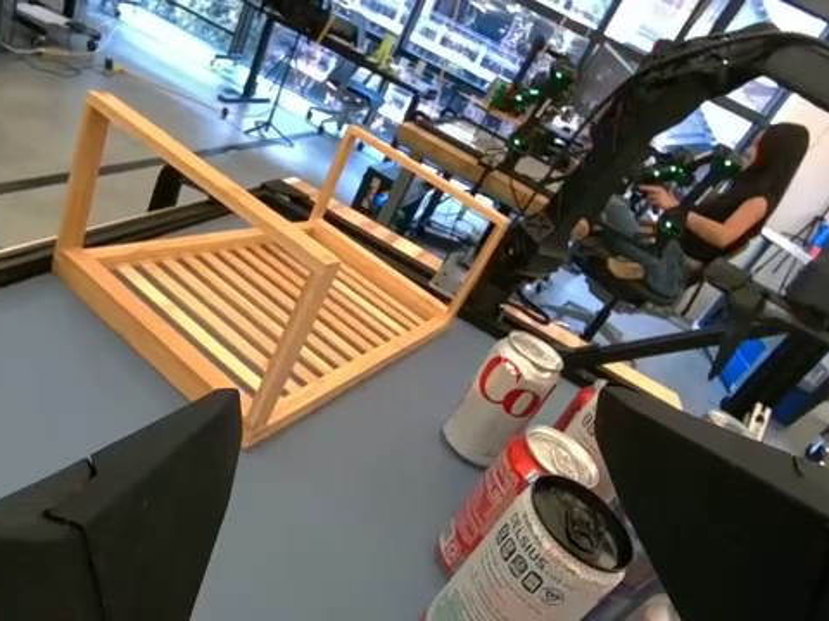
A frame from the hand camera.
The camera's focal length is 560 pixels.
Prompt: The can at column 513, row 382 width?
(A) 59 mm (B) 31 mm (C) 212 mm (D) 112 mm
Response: A

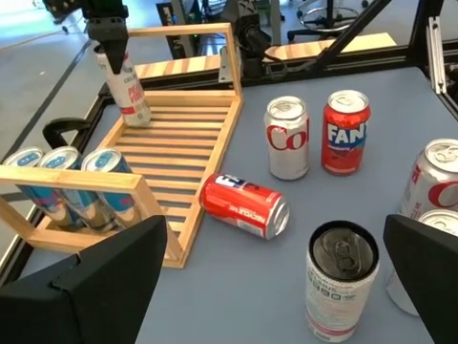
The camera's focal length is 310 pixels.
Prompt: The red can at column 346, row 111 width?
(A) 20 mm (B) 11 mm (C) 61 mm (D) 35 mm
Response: C

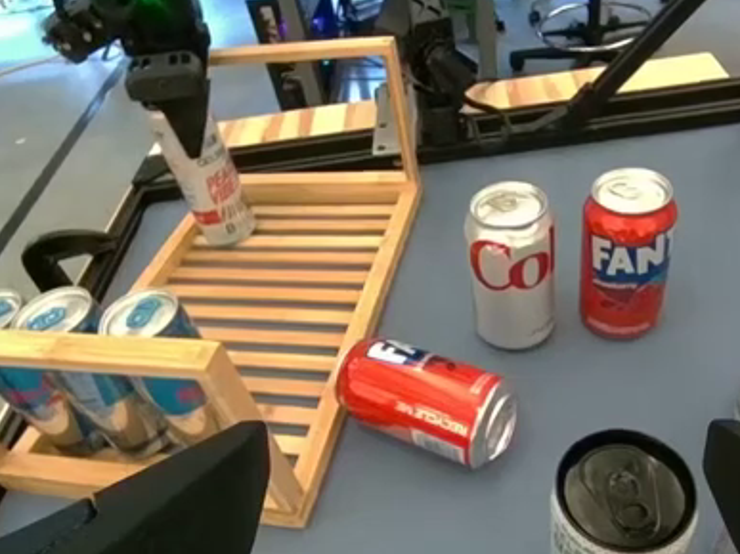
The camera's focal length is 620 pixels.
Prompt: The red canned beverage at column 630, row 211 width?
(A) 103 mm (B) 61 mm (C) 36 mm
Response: B

